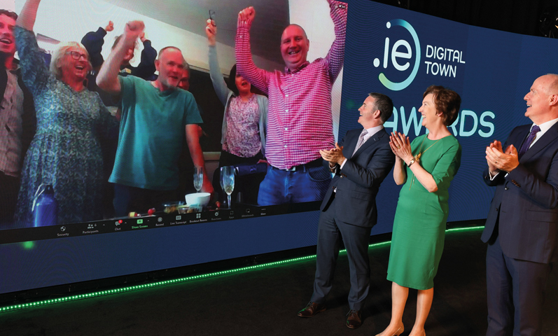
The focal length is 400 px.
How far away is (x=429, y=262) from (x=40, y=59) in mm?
2897

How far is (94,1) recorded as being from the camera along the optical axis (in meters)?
2.88

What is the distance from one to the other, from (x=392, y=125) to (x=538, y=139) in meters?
2.60

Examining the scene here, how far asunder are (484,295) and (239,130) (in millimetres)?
2620

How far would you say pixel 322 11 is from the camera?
13.1 ft

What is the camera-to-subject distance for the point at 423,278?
241 cm

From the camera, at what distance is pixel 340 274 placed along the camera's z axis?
377 cm

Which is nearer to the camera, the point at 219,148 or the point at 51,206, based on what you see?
the point at 51,206

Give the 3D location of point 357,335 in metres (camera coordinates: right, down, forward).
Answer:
(0.53, 1.13, 2.68)

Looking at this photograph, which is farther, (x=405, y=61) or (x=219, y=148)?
(x=405, y=61)

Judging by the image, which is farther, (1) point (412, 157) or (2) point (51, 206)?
(2) point (51, 206)

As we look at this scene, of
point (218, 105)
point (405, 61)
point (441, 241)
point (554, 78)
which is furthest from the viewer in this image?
point (405, 61)

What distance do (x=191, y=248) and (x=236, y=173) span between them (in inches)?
30.6

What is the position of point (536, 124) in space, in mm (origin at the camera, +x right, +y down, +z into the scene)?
(1422, -238, 2186)

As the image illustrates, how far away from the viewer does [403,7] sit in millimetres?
5094

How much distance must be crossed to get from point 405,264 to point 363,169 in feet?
2.10

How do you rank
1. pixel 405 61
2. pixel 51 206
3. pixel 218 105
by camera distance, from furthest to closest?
pixel 405 61, pixel 218 105, pixel 51 206

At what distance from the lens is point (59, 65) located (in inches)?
110

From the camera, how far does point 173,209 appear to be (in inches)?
134

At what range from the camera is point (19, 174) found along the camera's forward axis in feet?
9.03

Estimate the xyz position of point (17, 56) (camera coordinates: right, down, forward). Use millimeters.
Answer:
(-1758, -750, 2657)

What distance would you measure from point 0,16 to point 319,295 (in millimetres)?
2877

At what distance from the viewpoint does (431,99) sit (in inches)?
92.6
